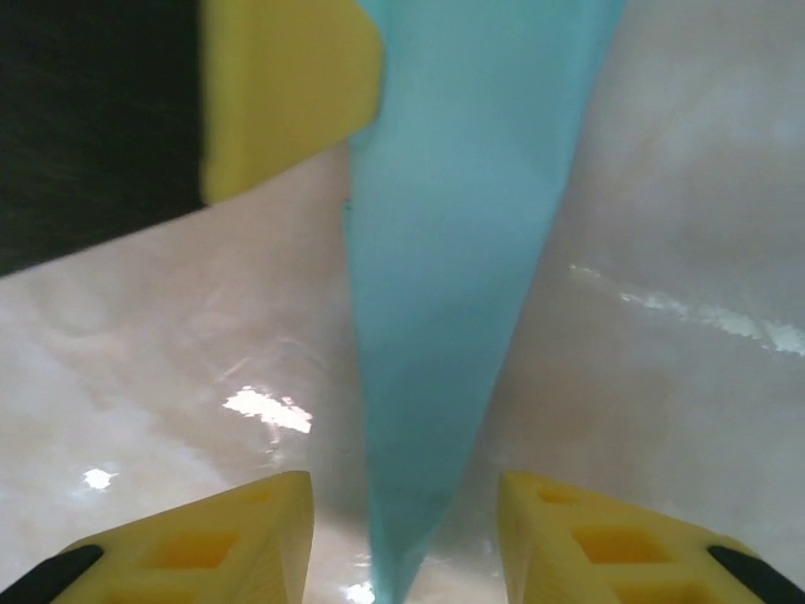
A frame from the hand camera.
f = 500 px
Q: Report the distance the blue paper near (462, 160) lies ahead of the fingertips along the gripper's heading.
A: About 2.2 centimetres.
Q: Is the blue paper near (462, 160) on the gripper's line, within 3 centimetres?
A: Nope.
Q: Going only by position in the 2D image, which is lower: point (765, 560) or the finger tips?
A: Point (765, 560).
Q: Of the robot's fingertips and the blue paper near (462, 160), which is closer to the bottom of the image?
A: The robot's fingertips.
